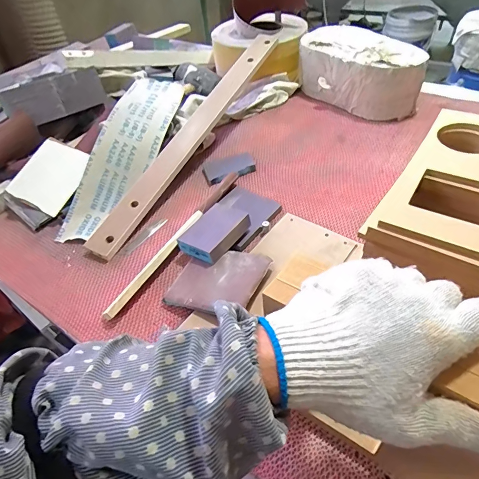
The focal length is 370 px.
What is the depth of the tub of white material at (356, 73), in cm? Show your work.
Endpoints: (299, 49), (420, 91)
Actual size ~ 29.2 cm
Size in pixels = sqrt((420 - 299)**2 + (91 - 49)**2) = 128 px
Distance from the camera = focal length * actual size / size in pixels = 370 * 29.2 / 128 = 84.4 cm
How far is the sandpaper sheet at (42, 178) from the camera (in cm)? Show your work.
Endpoints: (71, 147), (28, 205)
Actual size ~ 15.1 cm
Size in pixels = sqrt((71 - 28)**2 + (205 - 147)**2) = 72 px
Distance from the camera = focal length * actual size / size in pixels = 370 * 15.1 / 72 = 77.6 cm
